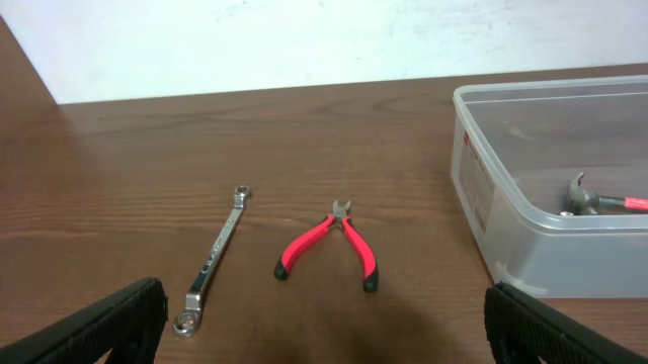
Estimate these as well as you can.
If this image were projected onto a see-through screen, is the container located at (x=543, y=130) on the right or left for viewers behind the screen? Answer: Left.
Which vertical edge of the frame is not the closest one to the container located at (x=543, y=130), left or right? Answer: Left.
